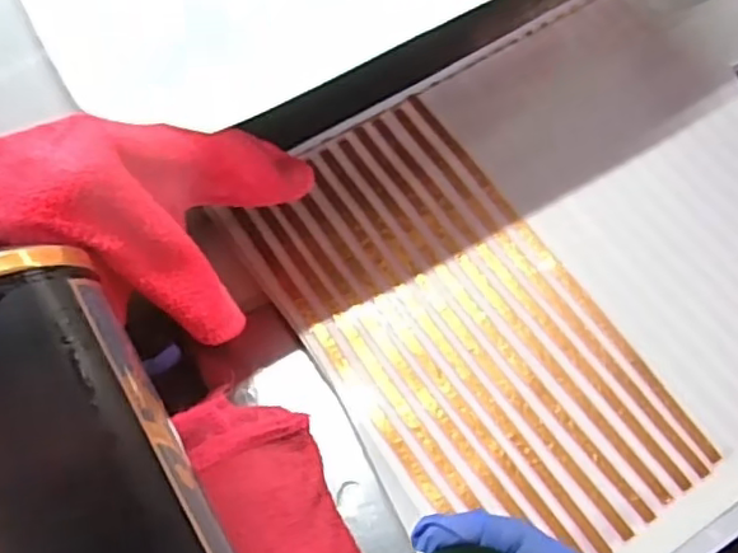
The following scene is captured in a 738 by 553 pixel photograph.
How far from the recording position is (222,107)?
0.292 m

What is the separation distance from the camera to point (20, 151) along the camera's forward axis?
0.252m

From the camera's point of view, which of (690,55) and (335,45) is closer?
(335,45)

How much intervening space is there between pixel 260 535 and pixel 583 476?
6.26 inches

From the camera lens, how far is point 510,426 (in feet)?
1.181

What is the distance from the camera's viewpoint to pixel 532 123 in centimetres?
44.5

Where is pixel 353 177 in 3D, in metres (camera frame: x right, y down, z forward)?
(-0.009, -0.052, 0.419)

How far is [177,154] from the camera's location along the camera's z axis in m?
0.284

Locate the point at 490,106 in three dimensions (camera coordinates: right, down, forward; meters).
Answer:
(0.071, -0.097, 0.448)

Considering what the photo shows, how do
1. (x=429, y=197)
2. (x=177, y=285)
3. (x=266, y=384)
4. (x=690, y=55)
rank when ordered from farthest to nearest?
(x=690, y=55) → (x=429, y=197) → (x=266, y=384) → (x=177, y=285)

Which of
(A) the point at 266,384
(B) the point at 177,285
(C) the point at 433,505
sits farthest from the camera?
(A) the point at 266,384

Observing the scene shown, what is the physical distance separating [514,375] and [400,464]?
75 millimetres

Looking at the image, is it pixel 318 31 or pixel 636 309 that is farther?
pixel 636 309

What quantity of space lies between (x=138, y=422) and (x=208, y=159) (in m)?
0.114

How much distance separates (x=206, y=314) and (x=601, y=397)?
0.200m

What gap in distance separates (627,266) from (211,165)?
23.3 cm

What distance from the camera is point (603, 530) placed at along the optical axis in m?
0.339

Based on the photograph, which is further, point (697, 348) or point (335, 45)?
point (697, 348)

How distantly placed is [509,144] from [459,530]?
24.1cm

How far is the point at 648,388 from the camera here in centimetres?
37.2

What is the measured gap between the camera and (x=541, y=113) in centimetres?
44.8

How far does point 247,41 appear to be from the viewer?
30.5 centimetres

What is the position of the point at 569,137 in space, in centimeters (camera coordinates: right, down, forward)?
(11.6, -7.8, 44.4)
